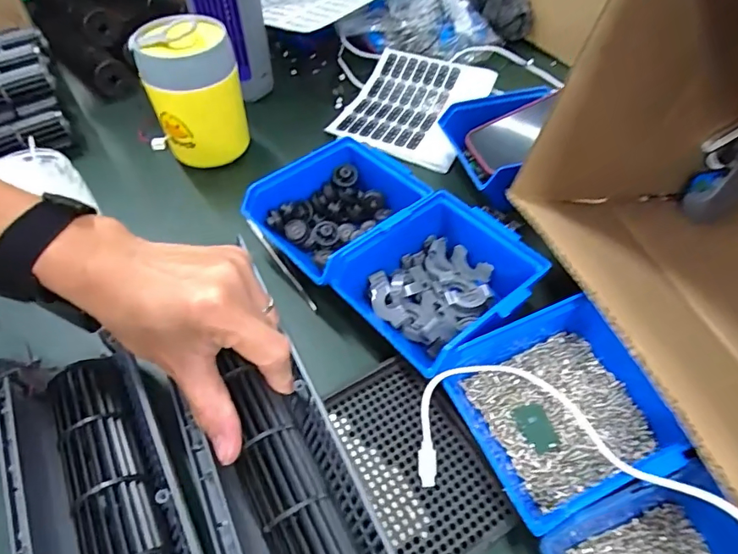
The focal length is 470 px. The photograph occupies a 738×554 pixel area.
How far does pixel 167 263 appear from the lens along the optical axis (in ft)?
0.922

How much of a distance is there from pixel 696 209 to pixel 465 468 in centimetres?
33.1

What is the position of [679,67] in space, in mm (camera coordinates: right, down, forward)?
(226, -153, 344)

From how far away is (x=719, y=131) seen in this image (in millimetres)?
415

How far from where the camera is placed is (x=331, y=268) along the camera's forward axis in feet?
1.227

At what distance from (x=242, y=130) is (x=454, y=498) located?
42.4cm

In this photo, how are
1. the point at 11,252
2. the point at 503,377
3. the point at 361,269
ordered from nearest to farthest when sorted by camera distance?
1. the point at 11,252
2. the point at 503,377
3. the point at 361,269

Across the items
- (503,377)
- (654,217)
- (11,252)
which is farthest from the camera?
(654,217)

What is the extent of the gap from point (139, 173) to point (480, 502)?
0.506m

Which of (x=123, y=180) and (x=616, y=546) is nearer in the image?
(x=616, y=546)

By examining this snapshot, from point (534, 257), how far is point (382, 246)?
12.3cm

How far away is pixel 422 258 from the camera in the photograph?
0.427 metres

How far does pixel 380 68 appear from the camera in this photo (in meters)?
0.667

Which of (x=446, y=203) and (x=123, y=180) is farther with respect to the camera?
(x=123, y=180)

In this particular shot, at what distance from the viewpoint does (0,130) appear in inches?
20.13

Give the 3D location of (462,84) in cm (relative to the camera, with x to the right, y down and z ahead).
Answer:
(12.4, -25.6, 62.8)

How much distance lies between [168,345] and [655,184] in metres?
0.451

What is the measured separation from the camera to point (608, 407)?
0.332 m

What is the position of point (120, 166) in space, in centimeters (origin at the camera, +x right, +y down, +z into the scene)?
(-29.5, -13.1, 56.0)

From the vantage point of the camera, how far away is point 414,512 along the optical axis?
0.301 meters

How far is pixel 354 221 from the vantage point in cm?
46.9

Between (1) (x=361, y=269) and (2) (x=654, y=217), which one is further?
(2) (x=654, y=217)

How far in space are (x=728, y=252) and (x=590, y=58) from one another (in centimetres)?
25.7
